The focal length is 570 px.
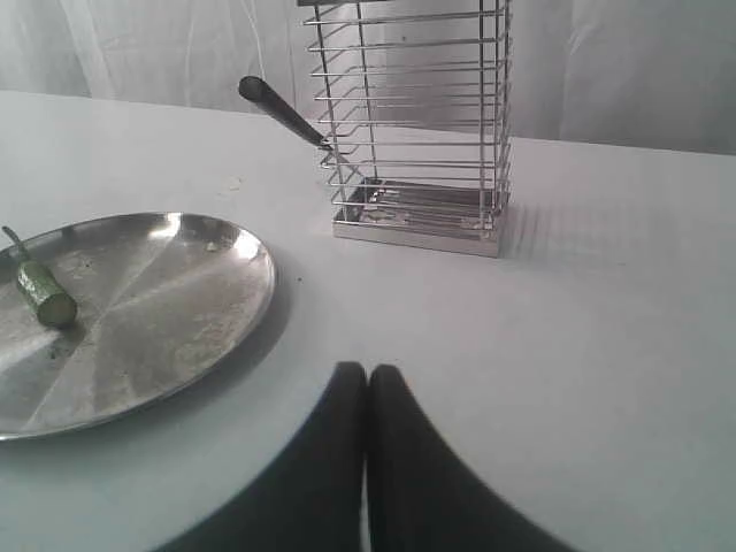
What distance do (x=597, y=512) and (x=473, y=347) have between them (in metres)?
0.12

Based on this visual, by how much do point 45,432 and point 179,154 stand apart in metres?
0.46

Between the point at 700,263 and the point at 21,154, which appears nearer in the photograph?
the point at 700,263

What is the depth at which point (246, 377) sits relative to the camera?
0.35 m

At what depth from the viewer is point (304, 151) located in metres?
0.68

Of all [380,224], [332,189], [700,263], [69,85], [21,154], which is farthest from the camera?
[69,85]

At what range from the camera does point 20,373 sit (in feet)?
1.25

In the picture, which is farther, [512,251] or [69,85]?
[69,85]

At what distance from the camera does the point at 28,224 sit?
0.59 meters

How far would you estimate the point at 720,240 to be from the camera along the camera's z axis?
447mm

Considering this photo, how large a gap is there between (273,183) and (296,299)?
22.3 cm

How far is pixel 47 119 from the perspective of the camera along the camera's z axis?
875 mm

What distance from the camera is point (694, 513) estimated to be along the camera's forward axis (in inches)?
10.41

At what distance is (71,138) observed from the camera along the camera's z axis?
79.9 cm

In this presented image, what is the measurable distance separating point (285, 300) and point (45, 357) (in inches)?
6.60

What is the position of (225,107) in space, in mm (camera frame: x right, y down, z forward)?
(-235, -240, 952)

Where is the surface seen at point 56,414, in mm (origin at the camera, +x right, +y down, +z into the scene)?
(-188, 99, 348)
